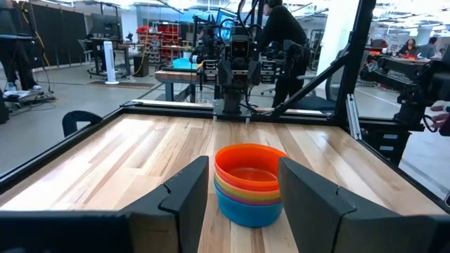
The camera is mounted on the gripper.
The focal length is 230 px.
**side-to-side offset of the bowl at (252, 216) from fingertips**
2.4 centimetres right, more or less.

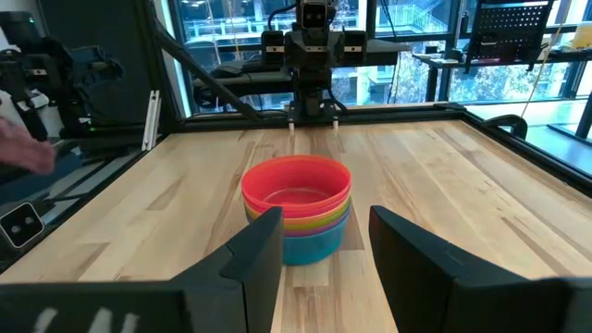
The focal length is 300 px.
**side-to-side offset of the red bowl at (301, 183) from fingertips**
1.2 centimetres left, more or less.

